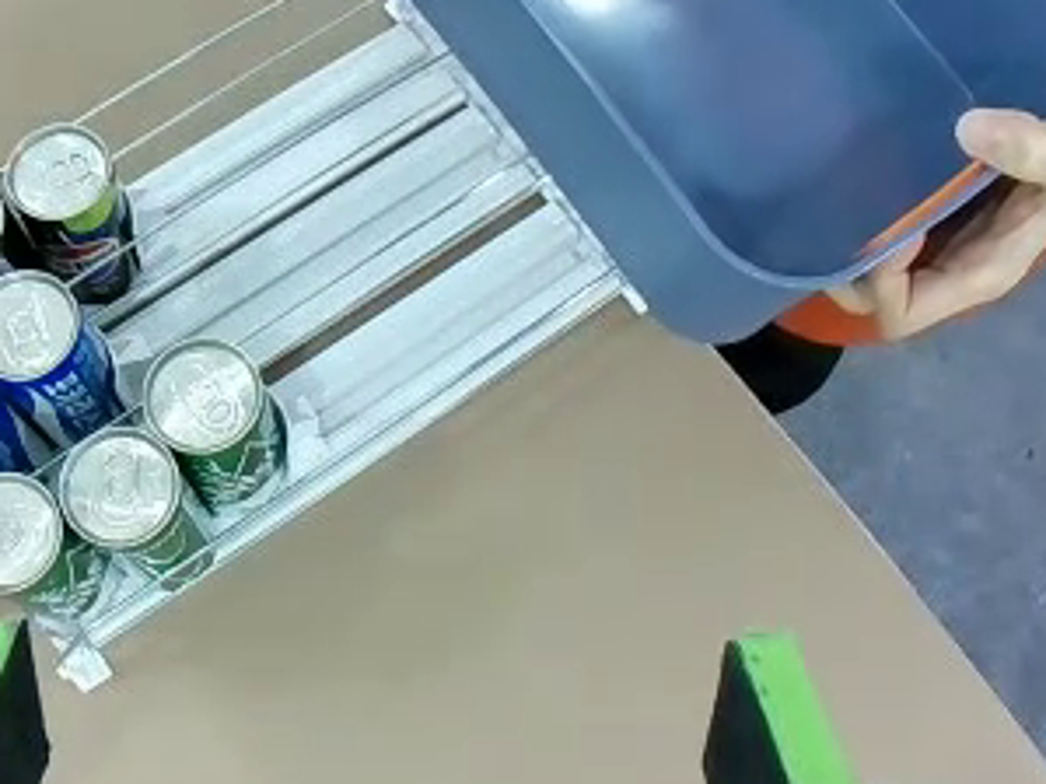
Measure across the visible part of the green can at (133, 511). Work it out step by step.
Real size ≈ 4.7 cm
Edge pixels: (83, 537), (183, 487)
Size in the image = √((183 − 83)² + (537 − 487)²) = 112 px
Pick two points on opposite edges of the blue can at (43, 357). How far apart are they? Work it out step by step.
Real size ≈ 4.8 cm
Edge pixels: (3, 387), (91, 323)
Size in the image = √((91 − 3)² + (387 − 323)²) = 109 px
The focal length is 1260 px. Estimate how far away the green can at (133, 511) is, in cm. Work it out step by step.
Distance from the camera = focal length × real size / size in the image = 1260 × 4.7 / 112 = 52.9 cm
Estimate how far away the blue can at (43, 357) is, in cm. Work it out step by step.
Distance from the camera = focal length × real size / size in the image = 1260 × 4.8 / 109 = 55.5 cm
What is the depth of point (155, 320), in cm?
68.8
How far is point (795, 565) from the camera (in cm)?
63.7
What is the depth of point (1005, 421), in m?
1.587
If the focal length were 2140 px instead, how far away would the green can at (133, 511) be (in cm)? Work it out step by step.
Distance from the camera = focal length × real size / size in the image = 2140 × 4.7 / 112 = 89.8 cm
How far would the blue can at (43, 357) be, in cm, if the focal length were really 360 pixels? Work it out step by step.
Distance from the camera = focal length × real size / size in the image = 360 × 4.8 / 109 = 15.9 cm
